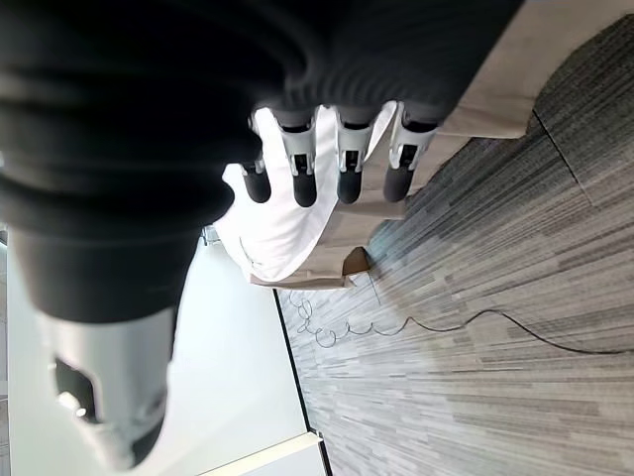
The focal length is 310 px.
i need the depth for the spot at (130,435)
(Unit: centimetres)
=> About 7.6 centimetres.
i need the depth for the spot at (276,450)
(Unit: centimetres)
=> About 228.8 centimetres.
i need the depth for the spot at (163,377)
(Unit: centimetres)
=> About 7.9 centimetres.
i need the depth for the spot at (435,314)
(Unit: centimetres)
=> About 96.4 centimetres.
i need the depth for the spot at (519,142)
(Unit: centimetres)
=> About 64.4 centimetres.
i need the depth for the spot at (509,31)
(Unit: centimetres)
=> About 31.5 centimetres.
